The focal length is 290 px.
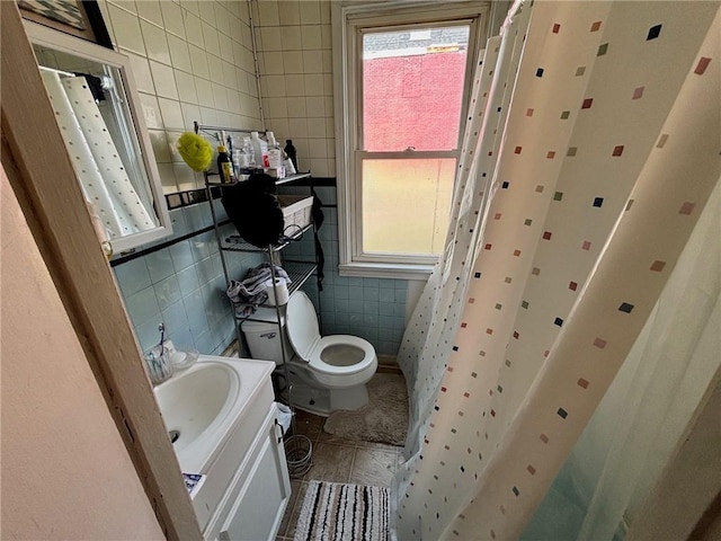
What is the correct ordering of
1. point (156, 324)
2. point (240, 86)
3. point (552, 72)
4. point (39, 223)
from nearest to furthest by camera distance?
point (39, 223)
point (552, 72)
point (156, 324)
point (240, 86)

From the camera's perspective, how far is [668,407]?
54cm

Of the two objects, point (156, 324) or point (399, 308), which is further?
point (399, 308)

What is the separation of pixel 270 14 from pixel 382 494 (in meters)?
2.48

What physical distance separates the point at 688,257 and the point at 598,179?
208mm

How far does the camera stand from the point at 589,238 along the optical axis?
52 centimetres

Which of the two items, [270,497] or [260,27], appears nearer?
[270,497]

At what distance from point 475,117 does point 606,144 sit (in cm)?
81

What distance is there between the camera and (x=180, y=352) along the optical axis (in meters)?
1.08

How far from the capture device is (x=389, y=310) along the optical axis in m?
2.07

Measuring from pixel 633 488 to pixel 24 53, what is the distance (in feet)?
3.61

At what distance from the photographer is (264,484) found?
1084 mm

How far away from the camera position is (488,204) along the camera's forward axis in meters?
0.77

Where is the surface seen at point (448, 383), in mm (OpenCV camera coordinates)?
(274, 351, 911)

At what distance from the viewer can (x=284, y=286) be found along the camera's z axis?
1425 mm

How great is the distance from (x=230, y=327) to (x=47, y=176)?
1.32 metres

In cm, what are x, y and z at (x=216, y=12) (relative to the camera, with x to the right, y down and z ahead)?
(-63, -113, 129)

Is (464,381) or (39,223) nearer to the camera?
(39,223)

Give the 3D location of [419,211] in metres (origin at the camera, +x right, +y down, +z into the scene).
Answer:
(0.39, -0.39, 1.93)

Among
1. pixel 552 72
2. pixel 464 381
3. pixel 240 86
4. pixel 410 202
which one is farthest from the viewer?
pixel 410 202

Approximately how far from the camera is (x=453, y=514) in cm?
88

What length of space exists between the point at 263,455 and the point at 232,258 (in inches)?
35.8

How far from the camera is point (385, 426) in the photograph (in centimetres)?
174
